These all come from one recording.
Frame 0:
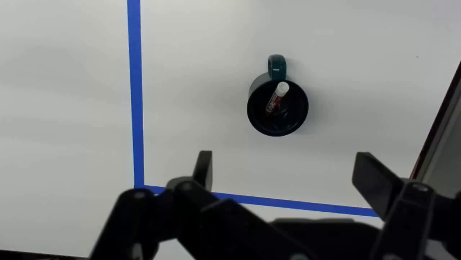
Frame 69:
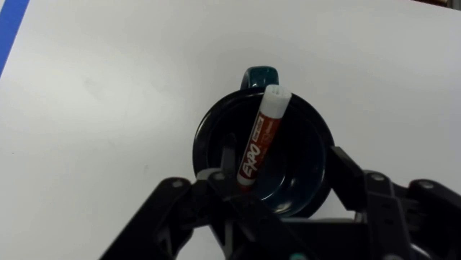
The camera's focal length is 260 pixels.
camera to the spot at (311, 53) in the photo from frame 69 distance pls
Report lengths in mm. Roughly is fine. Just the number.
311
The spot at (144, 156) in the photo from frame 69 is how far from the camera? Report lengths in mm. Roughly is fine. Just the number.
268
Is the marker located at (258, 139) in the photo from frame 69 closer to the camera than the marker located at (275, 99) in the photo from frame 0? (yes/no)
yes
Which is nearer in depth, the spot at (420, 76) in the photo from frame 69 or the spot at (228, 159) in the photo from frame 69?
spot at (228, 159) in the photo from frame 69
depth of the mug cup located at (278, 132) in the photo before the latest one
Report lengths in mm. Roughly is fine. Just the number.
469
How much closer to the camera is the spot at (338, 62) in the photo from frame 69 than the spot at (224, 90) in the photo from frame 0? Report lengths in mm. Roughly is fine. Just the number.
219
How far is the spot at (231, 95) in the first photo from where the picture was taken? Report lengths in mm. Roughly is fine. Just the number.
536
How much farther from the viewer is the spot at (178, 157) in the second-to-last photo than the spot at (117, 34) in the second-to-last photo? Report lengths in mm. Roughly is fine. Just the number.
104
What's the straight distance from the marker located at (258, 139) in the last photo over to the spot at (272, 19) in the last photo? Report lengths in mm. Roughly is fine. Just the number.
182
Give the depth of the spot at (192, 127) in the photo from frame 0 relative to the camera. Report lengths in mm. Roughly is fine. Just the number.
567
